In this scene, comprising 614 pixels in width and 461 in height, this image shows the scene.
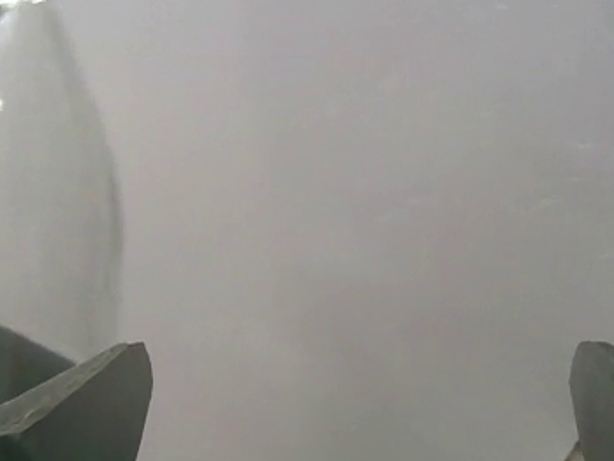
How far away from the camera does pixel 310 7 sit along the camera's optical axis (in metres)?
0.613

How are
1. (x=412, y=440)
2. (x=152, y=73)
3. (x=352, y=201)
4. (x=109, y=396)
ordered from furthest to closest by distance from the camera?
1. (x=412, y=440)
2. (x=352, y=201)
3. (x=152, y=73)
4. (x=109, y=396)

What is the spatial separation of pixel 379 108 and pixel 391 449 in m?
0.354

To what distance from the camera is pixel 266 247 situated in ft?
2.248

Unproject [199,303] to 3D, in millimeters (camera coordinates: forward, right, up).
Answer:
(702, -96, -67)

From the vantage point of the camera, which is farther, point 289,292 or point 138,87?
point 289,292

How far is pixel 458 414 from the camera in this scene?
765 mm

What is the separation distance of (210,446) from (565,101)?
0.470 metres

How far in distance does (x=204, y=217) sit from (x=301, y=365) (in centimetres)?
17.4

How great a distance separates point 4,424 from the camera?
0.337 ft

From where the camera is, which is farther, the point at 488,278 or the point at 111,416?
the point at 488,278

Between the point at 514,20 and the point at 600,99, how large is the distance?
108mm

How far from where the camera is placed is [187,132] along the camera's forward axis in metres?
0.645

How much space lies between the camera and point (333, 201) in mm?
673

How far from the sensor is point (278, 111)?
642mm

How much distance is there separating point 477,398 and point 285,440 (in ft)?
0.651

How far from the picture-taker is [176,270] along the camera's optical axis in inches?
27.09

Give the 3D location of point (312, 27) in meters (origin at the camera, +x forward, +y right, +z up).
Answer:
(0.618, 0.005, 0.162)

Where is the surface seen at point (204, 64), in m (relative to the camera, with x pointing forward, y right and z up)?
(0.626, -0.080, 0.133)

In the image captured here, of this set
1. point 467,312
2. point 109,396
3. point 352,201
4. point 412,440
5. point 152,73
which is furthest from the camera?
point 412,440

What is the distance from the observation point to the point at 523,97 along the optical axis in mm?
649

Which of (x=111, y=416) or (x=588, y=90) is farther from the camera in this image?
(x=588, y=90)

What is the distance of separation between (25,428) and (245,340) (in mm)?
623
